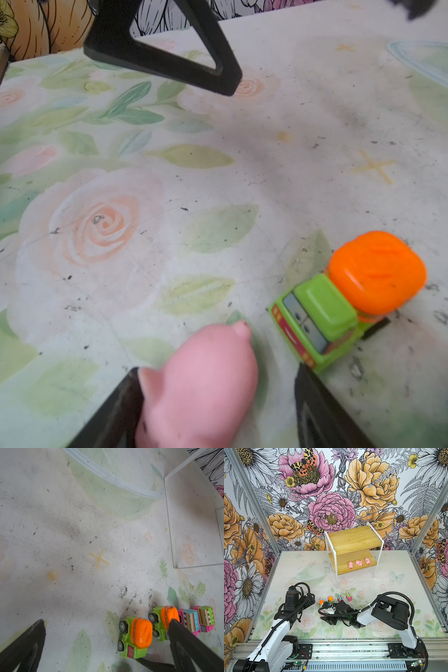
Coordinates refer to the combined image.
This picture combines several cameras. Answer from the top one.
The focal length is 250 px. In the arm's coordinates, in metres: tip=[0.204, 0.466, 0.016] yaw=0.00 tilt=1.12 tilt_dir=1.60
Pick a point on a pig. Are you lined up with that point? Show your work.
Pig: pixel (201, 396)
Going straight down, the gripper lands at: (216, 380)
Gap right in the image ≈ -0.004 m
Gap up in the image ≈ -0.007 m
Image right, in the arm's axes = (cos(yaw), sin(yaw)) = (cos(0.00), sin(0.00)) = (1.000, 0.000)
Image up, in the arm's axes = (-sin(yaw), cos(yaw)) = (0.000, 1.000)
Move = gap right × image right + gap up × image up = -0.004 × (1.000, 0.000) + (-0.007) × (0.000, 1.000) = (-0.004, -0.007) m
New position = tip + move = (0.204, 0.466) + (-0.004, -0.007) = (0.200, 0.459) m
Distance to move = √((-0.004)² + (-0.007)²) = 0.008 m
Lined up (within 0.02 m)? 0.008 < 0.02, so yes
